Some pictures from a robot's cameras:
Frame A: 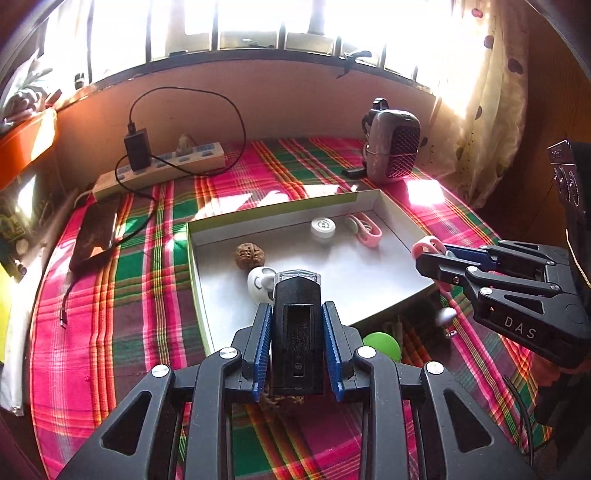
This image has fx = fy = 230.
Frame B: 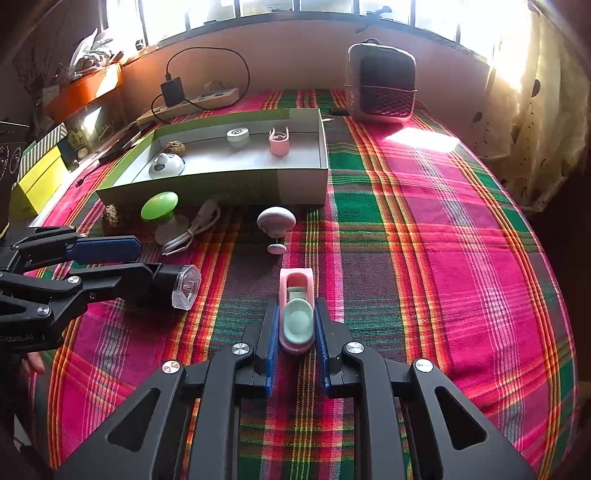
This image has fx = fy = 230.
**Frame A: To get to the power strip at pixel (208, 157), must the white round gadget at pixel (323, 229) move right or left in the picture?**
left

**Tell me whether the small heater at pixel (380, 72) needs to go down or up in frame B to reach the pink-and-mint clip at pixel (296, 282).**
down

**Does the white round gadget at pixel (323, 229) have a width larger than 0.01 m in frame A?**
yes

